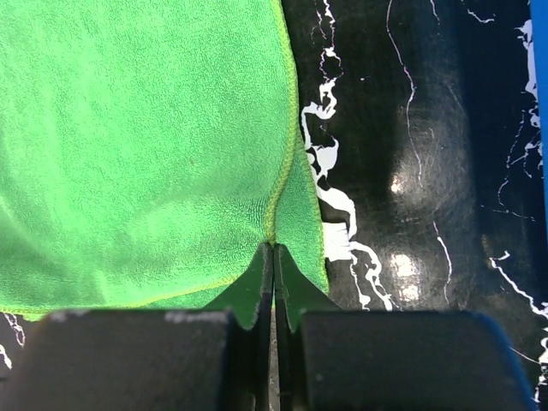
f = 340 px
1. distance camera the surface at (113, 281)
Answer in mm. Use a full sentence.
From the viewpoint of this photo, the surface at (113, 281) is 259 mm away.
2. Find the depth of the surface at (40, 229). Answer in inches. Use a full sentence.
From where the picture was taken, the surface at (40, 229) is about 10.7 in away.
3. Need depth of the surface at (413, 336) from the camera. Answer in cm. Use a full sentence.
The depth of the surface at (413, 336) is 3.3 cm.
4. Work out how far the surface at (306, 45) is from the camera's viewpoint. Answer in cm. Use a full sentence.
Along the camera's viewing axis, the surface at (306, 45) is 19.4 cm out.
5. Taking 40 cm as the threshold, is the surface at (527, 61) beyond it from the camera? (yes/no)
No
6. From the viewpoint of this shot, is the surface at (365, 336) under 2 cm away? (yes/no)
No
